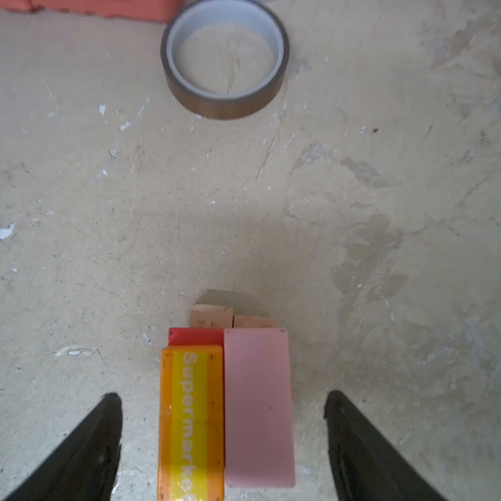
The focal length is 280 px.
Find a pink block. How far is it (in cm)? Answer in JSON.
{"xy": [258, 408], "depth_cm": 12.3}
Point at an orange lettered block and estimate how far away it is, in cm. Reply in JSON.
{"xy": [191, 425], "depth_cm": 12.2}
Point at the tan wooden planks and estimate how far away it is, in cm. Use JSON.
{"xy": [213, 315], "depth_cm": 16.1}
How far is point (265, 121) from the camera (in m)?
0.20
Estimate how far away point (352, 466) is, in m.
0.07
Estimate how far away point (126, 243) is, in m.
0.19
